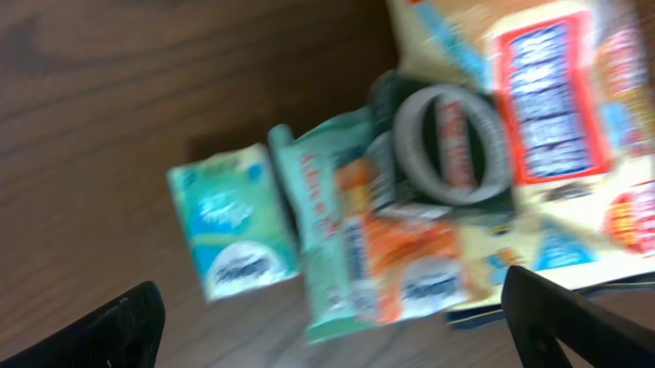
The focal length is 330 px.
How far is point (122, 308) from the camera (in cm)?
7.7
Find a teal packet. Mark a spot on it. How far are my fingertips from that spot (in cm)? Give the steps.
Where the fingertips would meet: pixel (323, 304), depth: about 9.5 cm
Teal packet: pixel (226, 195), depth: about 17.5 cm
Ahead = object depth - fingertip depth = 17.5 - 9.5 = 8.0 cm
Right of the fingertips: about -5.1 cm
Down from the fingertips: about -2.8 cm
Total distance = sqrt(ahead^2 + right^2 + down^2) = sqrt(8.0^2 + (-5.1)^2 + (-2.8)^2) = 9.9 cm
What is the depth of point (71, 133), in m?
0.204
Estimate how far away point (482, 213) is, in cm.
14.1
